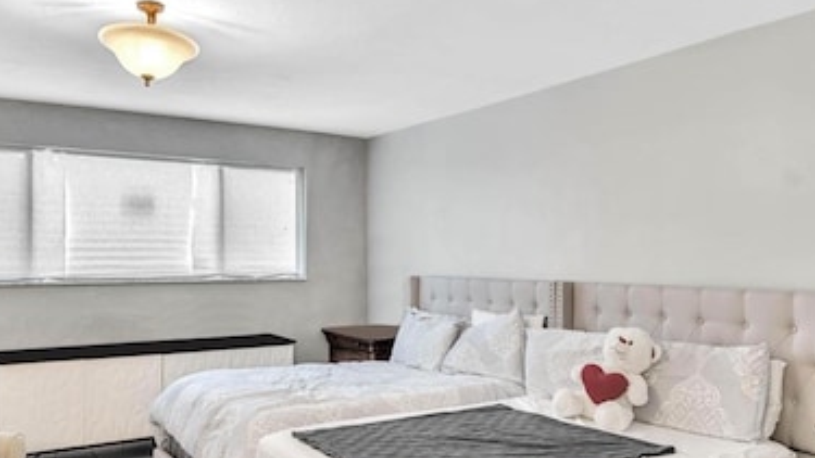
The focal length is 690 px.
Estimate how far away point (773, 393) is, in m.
2.86
